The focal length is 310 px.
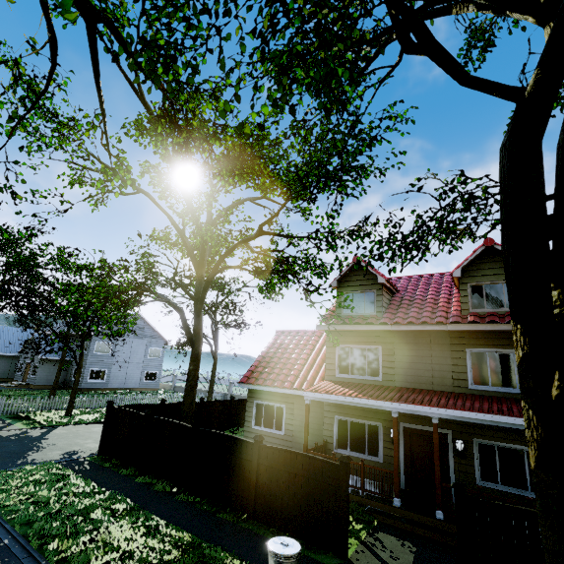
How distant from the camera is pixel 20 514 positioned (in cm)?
820

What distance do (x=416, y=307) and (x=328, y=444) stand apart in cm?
688

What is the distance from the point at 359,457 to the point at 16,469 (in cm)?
1313

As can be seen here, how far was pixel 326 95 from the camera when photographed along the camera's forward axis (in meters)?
4.96

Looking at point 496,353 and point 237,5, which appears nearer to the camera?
point 237,5

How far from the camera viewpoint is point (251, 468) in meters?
9.56

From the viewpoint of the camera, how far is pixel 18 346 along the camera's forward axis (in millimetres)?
38408

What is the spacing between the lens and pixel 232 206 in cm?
1882

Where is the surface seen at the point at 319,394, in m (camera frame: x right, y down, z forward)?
(1.42, 4.30, 12.04)

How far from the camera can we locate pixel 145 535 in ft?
25.5

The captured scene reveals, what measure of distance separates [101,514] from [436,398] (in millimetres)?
10772

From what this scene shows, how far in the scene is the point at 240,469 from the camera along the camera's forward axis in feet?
32.0

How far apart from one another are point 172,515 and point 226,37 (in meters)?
11.4

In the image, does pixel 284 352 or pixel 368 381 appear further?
pixel 284 352

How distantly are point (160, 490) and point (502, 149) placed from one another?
13.1 m

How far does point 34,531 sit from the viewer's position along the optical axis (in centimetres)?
761

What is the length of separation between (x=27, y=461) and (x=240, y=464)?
957cm

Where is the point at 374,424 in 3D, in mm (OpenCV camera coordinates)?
(3674, 5707, 12650)

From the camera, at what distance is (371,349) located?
13518mm

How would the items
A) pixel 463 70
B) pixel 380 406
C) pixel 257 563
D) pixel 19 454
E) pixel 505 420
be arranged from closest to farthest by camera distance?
pixel 463 70
pixel 257 563
pixel 505 420
pixel 380 406
pixel 19 454

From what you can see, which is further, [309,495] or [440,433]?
[440,433]

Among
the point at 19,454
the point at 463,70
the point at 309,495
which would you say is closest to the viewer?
the point at 463,70

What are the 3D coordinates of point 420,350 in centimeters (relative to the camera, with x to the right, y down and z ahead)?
(539, 270, 1247)
